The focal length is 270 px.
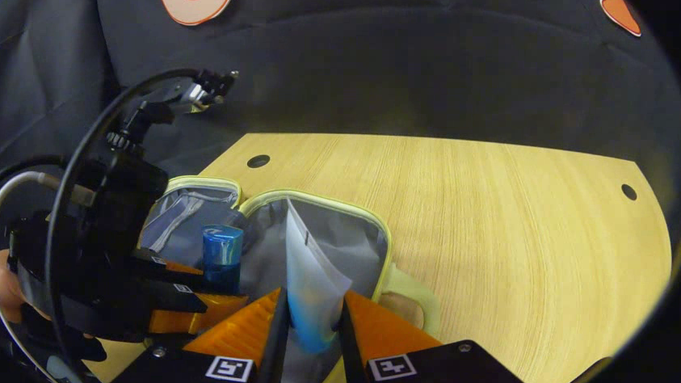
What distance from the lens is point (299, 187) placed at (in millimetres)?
484

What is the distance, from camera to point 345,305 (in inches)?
4.94

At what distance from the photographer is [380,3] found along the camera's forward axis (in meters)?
0.308

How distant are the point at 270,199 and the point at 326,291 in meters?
0.271

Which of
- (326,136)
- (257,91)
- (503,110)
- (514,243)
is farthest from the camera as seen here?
(326,136)

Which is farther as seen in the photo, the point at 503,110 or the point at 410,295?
the point at 503,110

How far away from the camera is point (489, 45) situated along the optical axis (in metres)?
0.313

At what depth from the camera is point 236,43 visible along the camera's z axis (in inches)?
16.76

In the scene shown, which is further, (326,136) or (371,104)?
(326,136)

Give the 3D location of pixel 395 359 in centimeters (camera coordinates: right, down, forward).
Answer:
(2.0, 6.2, 6.7)

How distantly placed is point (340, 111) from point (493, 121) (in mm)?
324

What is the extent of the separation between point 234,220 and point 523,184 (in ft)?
1.644

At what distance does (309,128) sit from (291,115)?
0.057 meters

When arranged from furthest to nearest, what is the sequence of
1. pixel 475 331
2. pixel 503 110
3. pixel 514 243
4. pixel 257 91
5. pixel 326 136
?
pixel 326 136 → pixel 257 91 → pixel 503 110 → pixel 514 243 → pixel 475 331

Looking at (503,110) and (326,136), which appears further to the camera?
(326,136)

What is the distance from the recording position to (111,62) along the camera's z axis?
507 millimetres

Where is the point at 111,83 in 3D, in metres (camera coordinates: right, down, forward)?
(-0.785, -0.424, 0.564)

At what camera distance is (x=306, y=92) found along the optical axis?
1.666ft

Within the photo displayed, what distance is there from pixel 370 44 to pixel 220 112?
448mm

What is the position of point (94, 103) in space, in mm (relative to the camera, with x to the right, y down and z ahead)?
(-798, -325, 515)

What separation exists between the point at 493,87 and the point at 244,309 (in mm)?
506

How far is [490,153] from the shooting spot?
0.491 metres

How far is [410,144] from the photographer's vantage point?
55.3 cm
